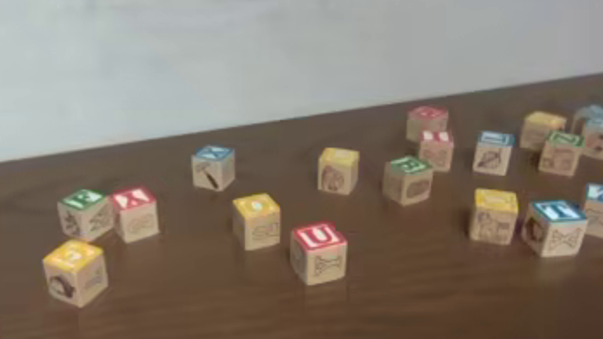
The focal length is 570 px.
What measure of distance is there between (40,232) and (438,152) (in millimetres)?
364

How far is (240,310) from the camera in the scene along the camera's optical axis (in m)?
0.368

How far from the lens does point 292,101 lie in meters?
0.670

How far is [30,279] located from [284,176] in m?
0.249

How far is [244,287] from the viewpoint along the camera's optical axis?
0.389m

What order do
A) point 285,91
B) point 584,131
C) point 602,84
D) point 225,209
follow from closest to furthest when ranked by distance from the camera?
1. point 225,209
2. point 584,131
3. point 285,91
4. point 602,84

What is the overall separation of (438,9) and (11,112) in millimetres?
492

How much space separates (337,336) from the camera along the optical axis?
35.1 cm

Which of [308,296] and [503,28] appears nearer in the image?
[308,296]

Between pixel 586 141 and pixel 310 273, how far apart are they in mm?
348

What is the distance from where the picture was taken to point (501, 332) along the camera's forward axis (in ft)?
1.180

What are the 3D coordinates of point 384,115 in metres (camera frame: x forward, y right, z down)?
(0.687, 0.094, -0.062)

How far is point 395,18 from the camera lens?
2.224ft

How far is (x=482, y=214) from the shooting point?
44.2 centimetres

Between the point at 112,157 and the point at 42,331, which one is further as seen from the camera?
the point at 112,157

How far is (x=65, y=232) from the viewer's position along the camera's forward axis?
44.3cm

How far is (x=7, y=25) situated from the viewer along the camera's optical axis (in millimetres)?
515

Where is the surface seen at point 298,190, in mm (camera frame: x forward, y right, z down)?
(518, -5, 20)

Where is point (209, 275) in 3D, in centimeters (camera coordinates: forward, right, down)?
(40.0, -6.7, 7.7)

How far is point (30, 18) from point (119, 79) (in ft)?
0.336

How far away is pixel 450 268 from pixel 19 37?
1.447 ft

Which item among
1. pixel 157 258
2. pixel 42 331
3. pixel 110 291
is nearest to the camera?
pixel 42 331

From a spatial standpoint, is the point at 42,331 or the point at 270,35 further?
the point at 270,35
